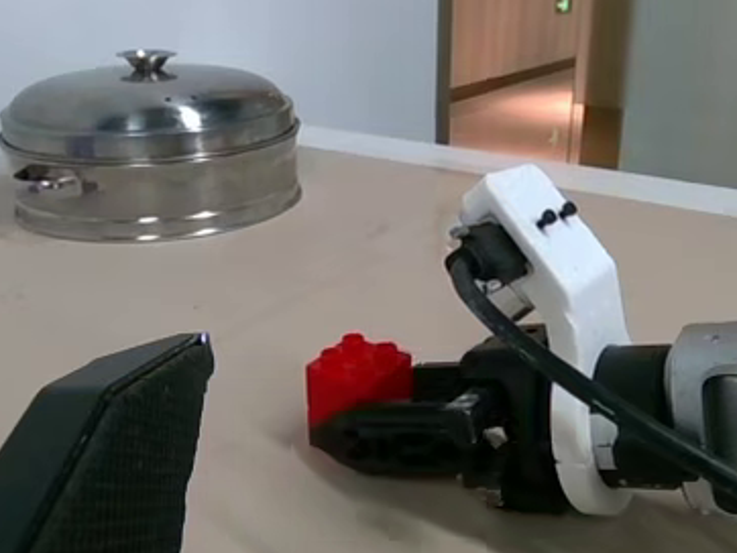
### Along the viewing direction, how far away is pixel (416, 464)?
27.7 centimetres.

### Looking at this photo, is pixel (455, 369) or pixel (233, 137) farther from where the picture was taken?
Pixel (233, 137).

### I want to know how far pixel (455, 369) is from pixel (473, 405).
2.9 centimetres.

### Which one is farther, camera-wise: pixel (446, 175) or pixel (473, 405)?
Pixel (446, 175).

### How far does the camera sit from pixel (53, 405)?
7.7 centimetres.

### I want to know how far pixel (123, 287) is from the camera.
47.5 centimetres.

